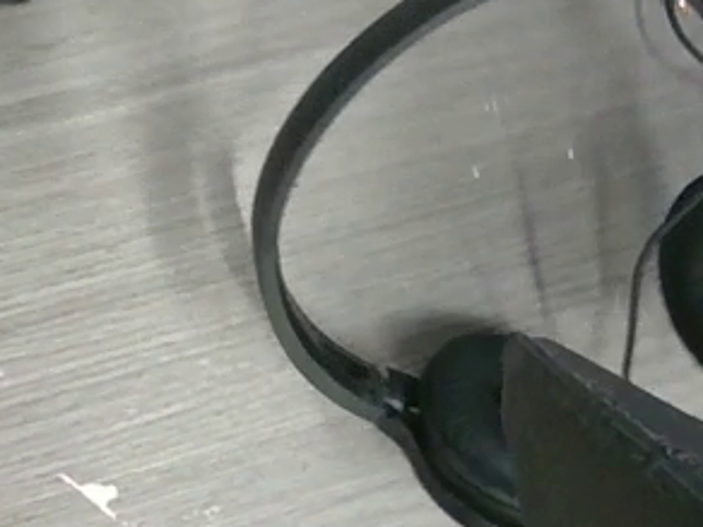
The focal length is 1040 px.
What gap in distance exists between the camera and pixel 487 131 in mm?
360

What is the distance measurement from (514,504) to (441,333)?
0.062 m

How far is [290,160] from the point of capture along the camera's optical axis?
0.927 feet

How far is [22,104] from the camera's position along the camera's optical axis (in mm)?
318

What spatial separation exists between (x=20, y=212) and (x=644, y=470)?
261mm

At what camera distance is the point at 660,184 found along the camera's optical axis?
38.0 cm

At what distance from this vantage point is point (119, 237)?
1.092 feet

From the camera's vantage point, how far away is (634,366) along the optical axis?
389 mm

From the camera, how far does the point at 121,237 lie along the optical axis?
1.093 ft

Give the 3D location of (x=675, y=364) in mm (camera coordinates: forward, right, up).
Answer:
(393, 115, -36)

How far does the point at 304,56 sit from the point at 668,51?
0.128 meters

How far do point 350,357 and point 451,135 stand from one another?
3.23 inches

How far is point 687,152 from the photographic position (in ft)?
1.247

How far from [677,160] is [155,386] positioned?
0.198m

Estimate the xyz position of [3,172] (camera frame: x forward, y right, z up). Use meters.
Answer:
(0.320, -0.111, 0.029)

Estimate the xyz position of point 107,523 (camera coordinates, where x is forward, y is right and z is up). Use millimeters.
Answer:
(348, -83, -88)

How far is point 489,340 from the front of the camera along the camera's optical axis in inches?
14.25

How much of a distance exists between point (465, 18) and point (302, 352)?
124mm

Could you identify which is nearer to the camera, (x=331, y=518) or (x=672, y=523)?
(x=672, y=523)
